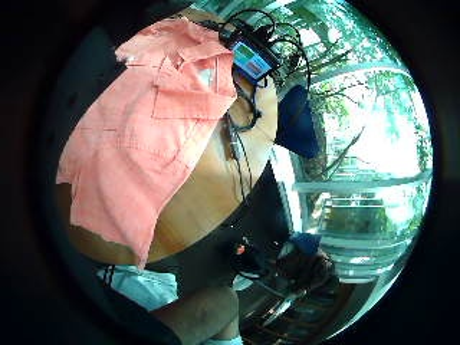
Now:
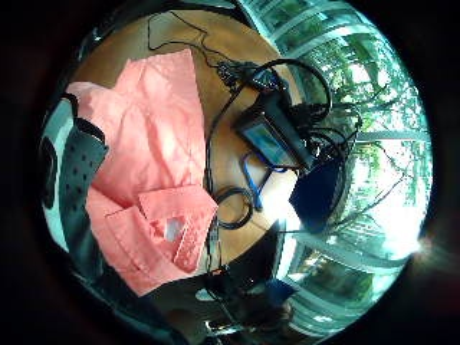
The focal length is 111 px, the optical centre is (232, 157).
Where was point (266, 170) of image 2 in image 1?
[252, 89]
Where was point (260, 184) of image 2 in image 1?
[251, 97]
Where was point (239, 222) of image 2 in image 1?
[249, 124]
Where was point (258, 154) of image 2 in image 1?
[243, 74]
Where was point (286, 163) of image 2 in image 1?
[264, 69]
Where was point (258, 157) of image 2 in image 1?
[244, 77]
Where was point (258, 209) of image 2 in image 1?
[259, 114]
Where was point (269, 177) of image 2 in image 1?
[256, 93]
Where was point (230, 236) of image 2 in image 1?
[248, 143]
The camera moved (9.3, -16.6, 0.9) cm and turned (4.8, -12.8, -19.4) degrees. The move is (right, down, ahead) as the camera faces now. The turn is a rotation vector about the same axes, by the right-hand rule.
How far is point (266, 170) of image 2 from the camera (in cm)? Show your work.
Match in image 1: (252, 89)
Lens distortion: too large to triangulate
Depth by eye ≈ 26.1 cm
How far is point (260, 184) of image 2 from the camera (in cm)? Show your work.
Match in image 1: (251, 97)
Lens distortion: too large to triangulate
Depth by eye ≈ 25.1 cm
